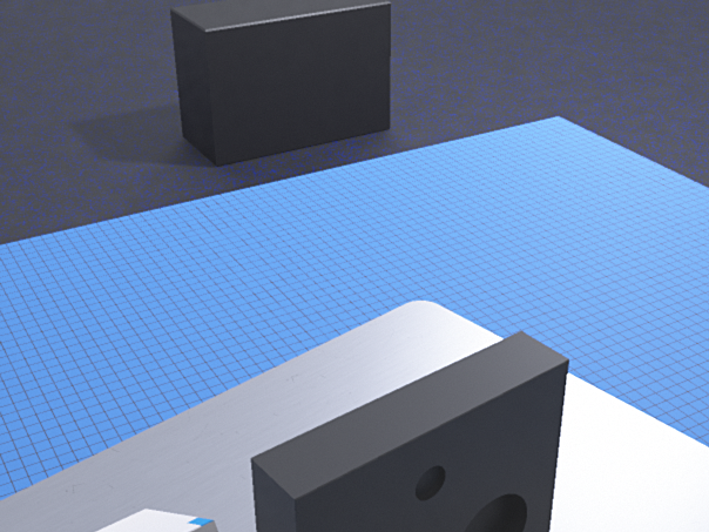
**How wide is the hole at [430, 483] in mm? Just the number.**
17

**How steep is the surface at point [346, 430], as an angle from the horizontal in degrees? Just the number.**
0

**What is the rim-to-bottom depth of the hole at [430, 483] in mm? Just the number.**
4

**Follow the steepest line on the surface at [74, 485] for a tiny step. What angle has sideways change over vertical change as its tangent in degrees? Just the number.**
90

